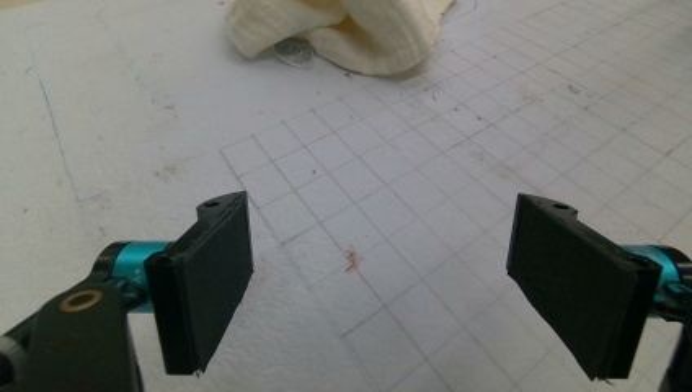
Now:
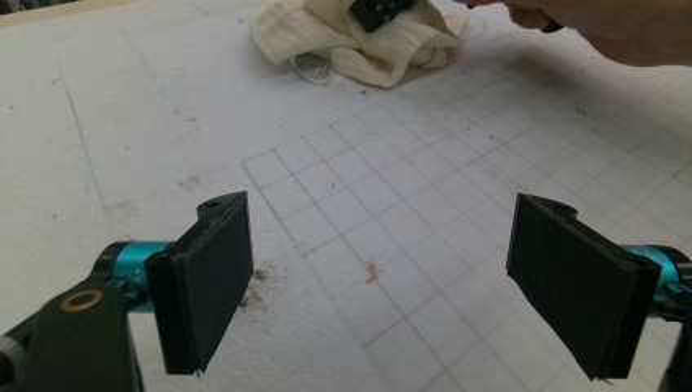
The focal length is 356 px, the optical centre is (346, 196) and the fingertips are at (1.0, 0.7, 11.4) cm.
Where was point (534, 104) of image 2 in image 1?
[524, 82]
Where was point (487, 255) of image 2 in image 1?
[471, 240]
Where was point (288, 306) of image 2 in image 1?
[264, 297]
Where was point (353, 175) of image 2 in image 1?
[335, 161]
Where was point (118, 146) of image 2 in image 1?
[92, 136]
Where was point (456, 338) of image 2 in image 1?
[437, 327]
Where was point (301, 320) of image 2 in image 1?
[277, 312]
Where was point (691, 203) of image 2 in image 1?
[684, 181]
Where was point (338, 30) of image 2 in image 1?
[315, 5]
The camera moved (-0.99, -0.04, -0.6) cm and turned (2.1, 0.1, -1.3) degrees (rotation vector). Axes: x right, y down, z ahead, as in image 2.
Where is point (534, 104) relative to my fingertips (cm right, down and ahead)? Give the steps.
Match in image 1: (524, 82)
Lens distortion: small
With the camera's turn undone = (524, 82) rotated by (-2.1, -0.1, 1.3) degrees = (524, 100)
Disparity in x = 524 - 534 = -10 px
Pixels from centre = 524 - 346 = 178 px
Depth = (focal length × move right - pixels from centre × move ahead) / disparity = (356 × (-0.99) - 178 × (-0.6)) / (-10) = (-352.44 - (-106.8)) / (-10) = -245.64 / (-10) = 24.6 cm
Right of the camera ≈ 13.2 cm
Down from the camera ≈ -6.4 cm
From the fingertips = (right, down, depth) - fingertips = (13.2, -6.4, 24.6) - (1.0, 0.7, 11.4) = (12.2, -7.1, 13.2) cm
Between the fingers? no
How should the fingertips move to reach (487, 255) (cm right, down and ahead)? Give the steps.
Match in image 1: (471, 240)
Lens distortion: small
With the camera's turn undone = (471, 240) rotated by (-2.1, -0.1, 1.3) degrees = (470, 256)
Disparity in x = 470 - 487 = -17 px
Pixels from centre = 470 - 346 = 124 px
Depth = (focal length × move right - pixels from centre × move ahead) / disparity = (356 × (-0.99) - 124 × (-0.6)) / (-17) = (-352.44 - (-74.4)) / (-17) = -278.04 / (-17) = 16.4 cm
Right of the camera = (x - centre x) × depth / focal length = (487 - 346) × 16.4 / 356 = 6.5 cm
Down from the camera = (y - centre y) × depth / focal length = (255 - 196) × 16.4 / 356 = 2.7 cm
From the fingertips = (right, down, depth) - fingertips = (6.5, 2.7, 16.4) - (1.0, 0.7, 11.4) = (5.5, 2.0, 5.0) cm
Between the fingers? no
